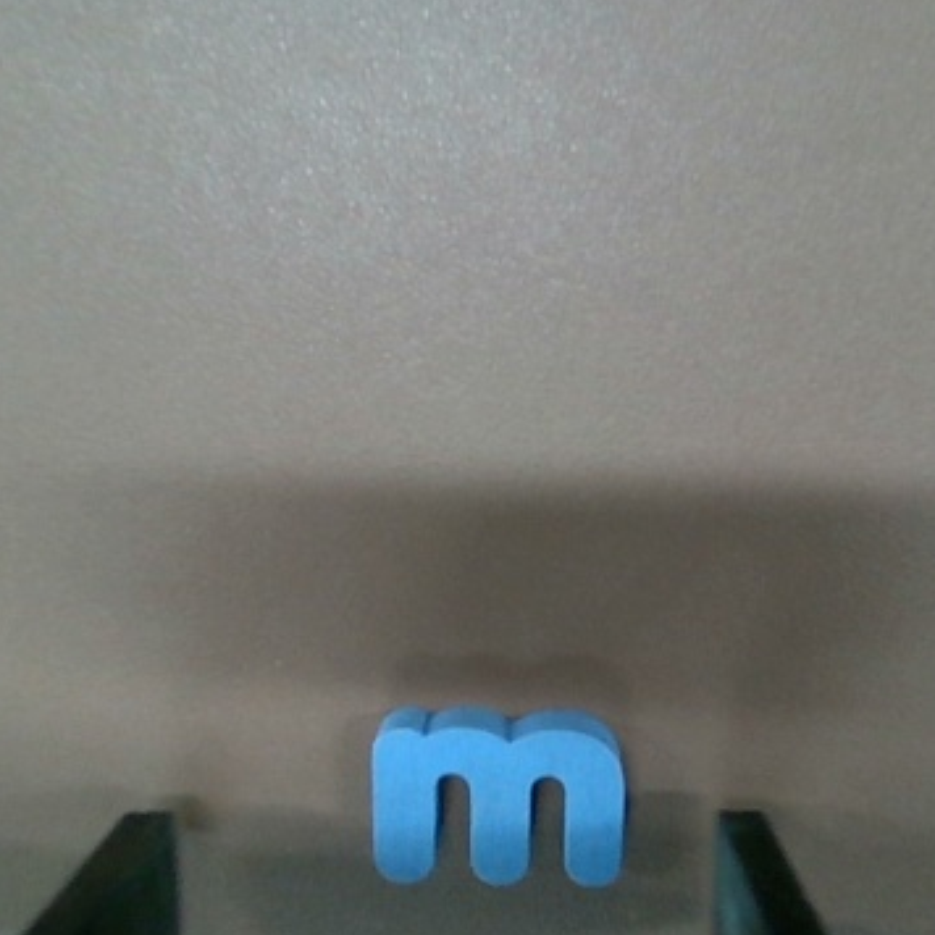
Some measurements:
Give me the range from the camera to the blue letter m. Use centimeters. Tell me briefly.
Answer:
The z-distance from the camera to the blue letter m is 14.7 cm.
